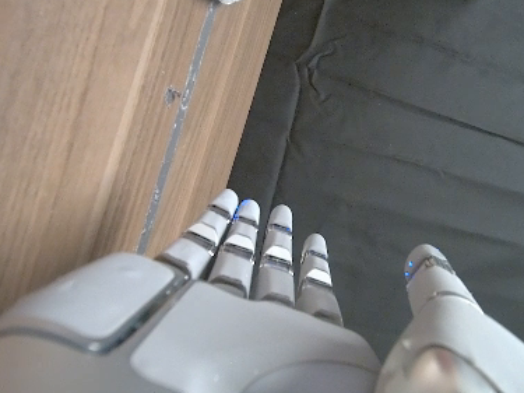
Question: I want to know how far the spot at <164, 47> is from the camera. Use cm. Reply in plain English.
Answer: Somewhere near 24.2 centimetres.

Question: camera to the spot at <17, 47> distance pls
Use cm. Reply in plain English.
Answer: Its depth is about 14.1 centimetres.

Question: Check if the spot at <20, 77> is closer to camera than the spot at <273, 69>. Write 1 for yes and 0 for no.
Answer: 1

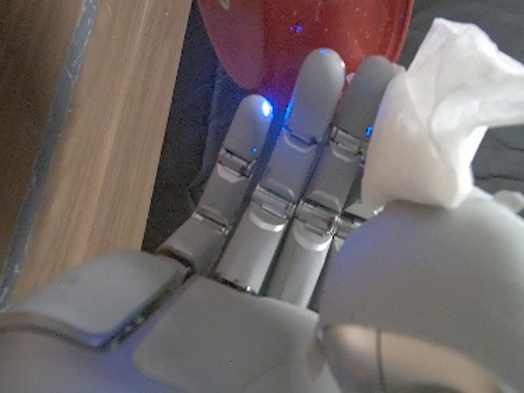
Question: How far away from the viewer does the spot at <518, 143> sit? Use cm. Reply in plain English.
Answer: Approximately 60.4 centimetres.

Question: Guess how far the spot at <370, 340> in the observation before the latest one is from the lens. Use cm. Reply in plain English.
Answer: 52.5 centimetres or so.

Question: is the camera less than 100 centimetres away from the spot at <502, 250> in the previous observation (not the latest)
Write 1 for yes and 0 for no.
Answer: 1

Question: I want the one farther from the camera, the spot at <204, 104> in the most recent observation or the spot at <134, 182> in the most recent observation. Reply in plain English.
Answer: The spot at <204, 104> in the most recent observation sits farther back.

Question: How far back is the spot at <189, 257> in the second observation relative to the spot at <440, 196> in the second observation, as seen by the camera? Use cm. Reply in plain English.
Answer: 3.0 centimetres behind.

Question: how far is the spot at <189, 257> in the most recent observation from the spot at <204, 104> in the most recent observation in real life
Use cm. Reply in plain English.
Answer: About 52.1 centimetres apart.

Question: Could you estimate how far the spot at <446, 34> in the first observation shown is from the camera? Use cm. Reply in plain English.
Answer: That's 53.1 centimetres.

